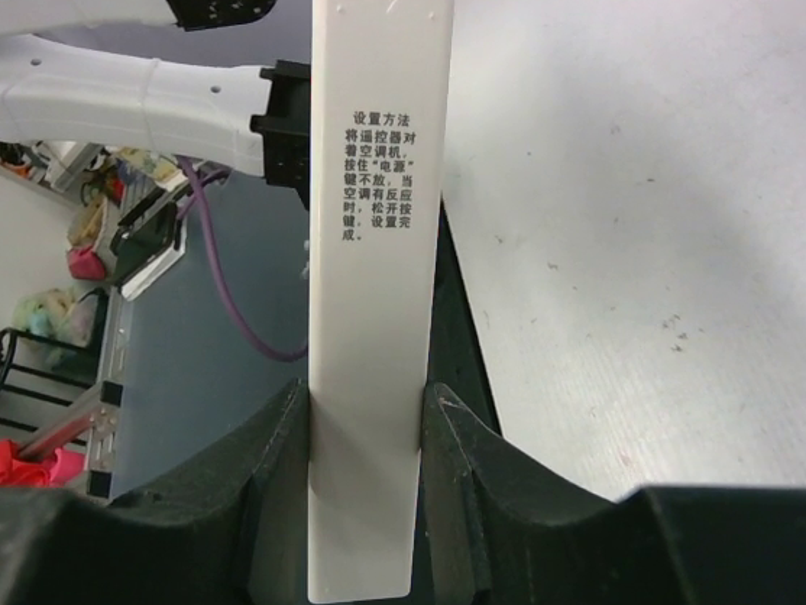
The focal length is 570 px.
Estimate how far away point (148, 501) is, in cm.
6.7
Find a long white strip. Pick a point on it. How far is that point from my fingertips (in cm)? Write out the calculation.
Where the fingertips would meet: pixel (364, 395), depth ≈ 14.9 cm
Long white strip: pixel (381, 47), depth ≈ 11.6 cm
Forward = object depth − fingertip depth = 11.6 − 14.9 = -3.3 cm
Right of the fingertips ≈ 0.4 cm
Down from the fingertips ≈ -7.5 cm
Total distance = √(forward² + right² + down²) = √((-3.3)² + 0.4² + (-7.5)²) = 8.2 cm
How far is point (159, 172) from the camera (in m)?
0.90
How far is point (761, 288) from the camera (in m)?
0.29
